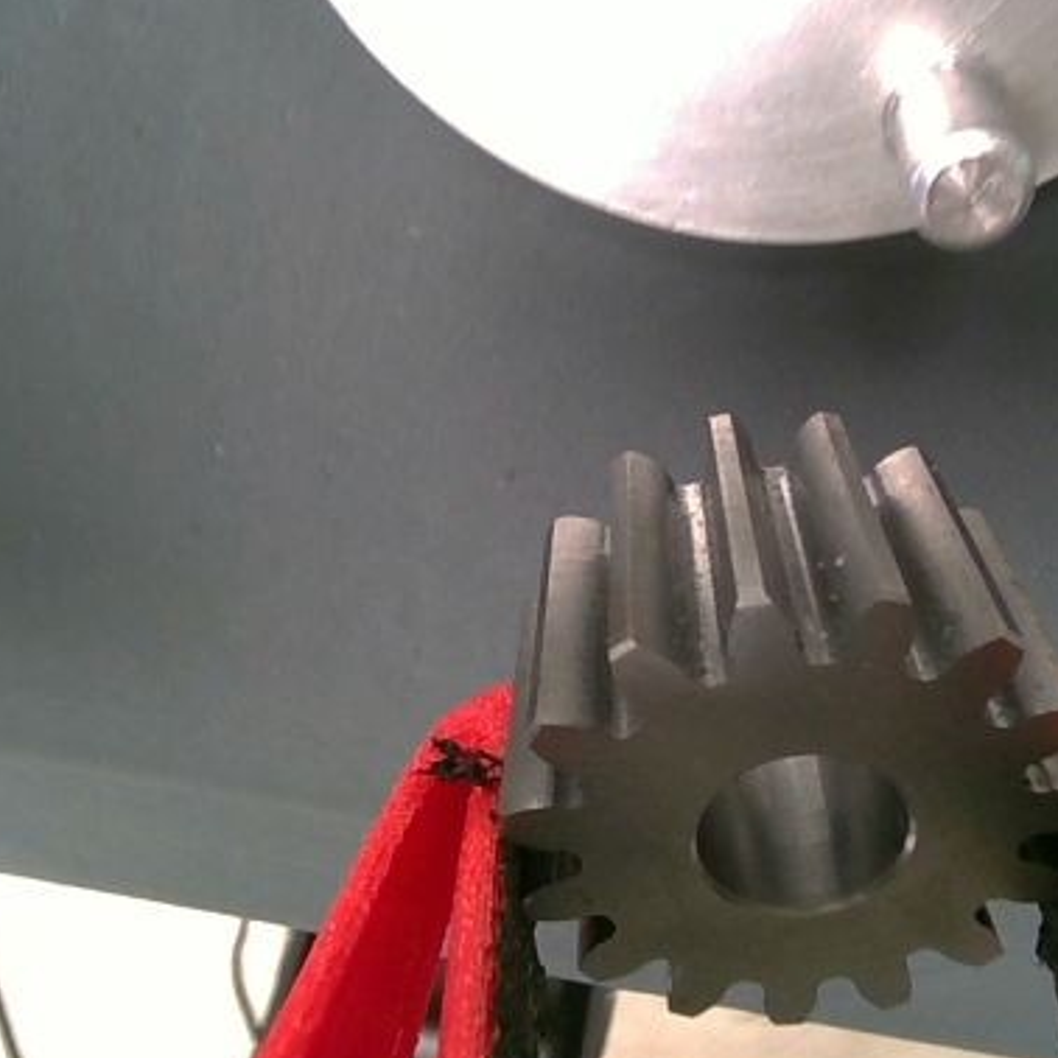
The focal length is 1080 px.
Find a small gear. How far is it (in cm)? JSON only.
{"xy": [799, 709], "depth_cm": 7.1}
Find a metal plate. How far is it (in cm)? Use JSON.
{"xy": [687, 57], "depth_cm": 13.7}
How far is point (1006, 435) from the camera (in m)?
0.177
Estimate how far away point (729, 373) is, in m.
0.174
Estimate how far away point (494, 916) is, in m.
0.070
